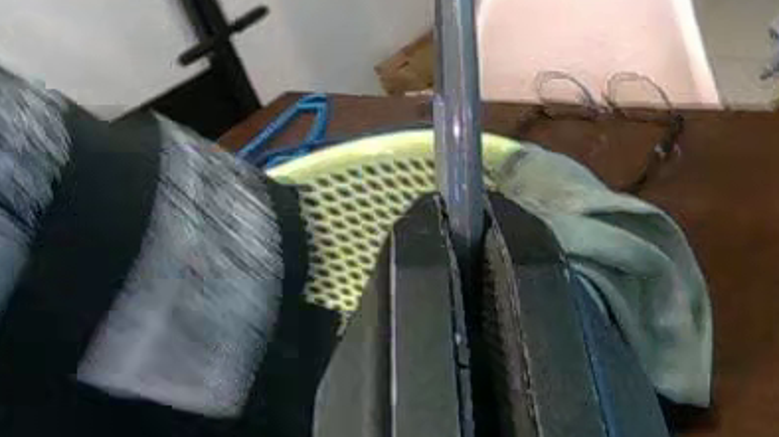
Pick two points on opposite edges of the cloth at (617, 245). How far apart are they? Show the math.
Actual span ≈ 13.9 cm
Edges: (541, 149), (710, 362)
Span in pixels = √((710 - 541)² + (362 - 149)²) = 272 px
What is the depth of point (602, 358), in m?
0.074
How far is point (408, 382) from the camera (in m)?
0.073
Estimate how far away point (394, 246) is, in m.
0.093
